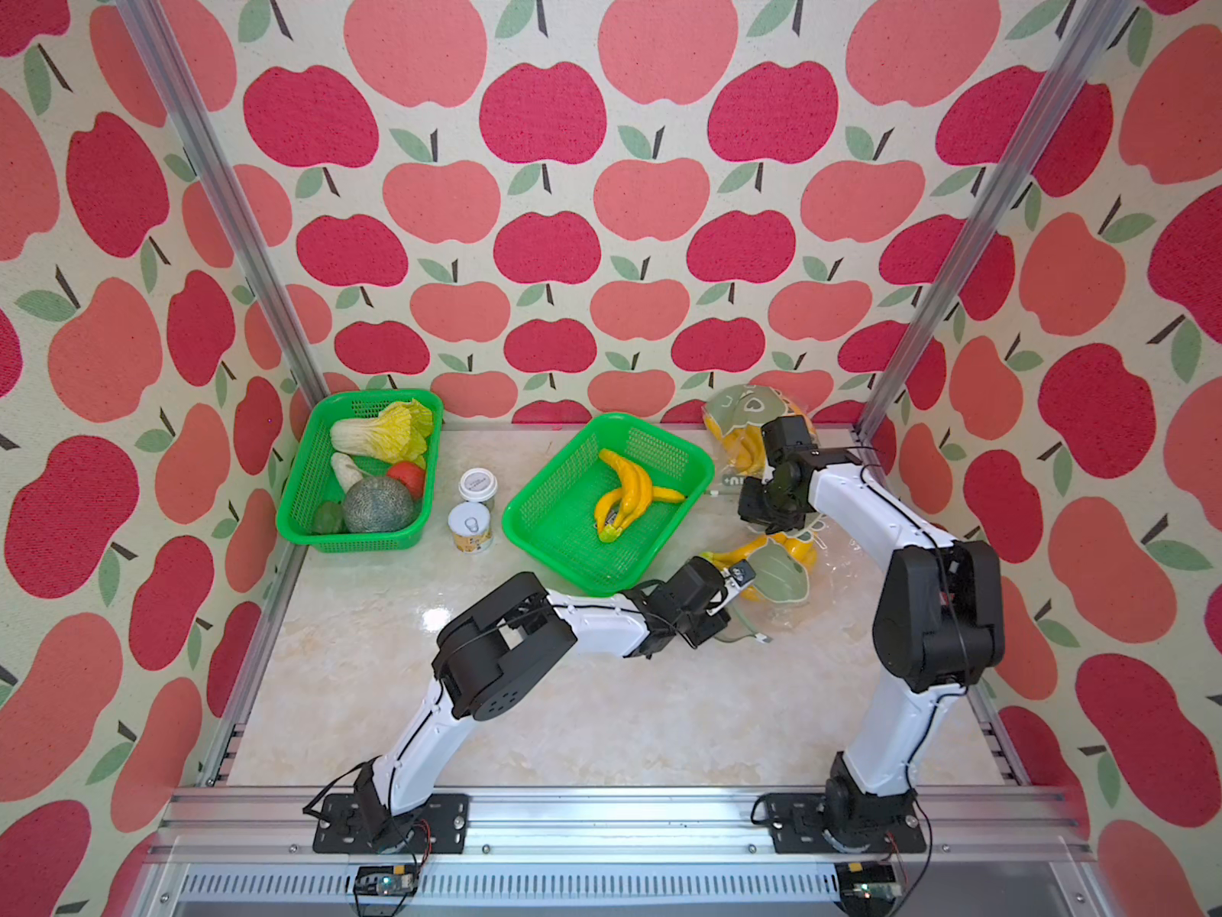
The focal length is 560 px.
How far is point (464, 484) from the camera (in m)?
1.04
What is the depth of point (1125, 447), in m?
0.68
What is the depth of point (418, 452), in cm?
117.4
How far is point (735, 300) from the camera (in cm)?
105.4
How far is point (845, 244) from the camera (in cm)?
96.4
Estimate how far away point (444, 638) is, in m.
0.57
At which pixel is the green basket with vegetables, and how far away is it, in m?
(363, 471), 1.116 m
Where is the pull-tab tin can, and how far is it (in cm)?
(470, 523), 100.8 cm
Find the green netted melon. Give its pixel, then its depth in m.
(376, 504), 0.960 m
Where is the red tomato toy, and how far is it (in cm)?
(405, 471), 106.6 cm
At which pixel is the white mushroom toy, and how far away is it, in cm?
(346, 473), 110.0 cm
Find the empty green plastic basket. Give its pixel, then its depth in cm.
(554, 514), 107.7 cm
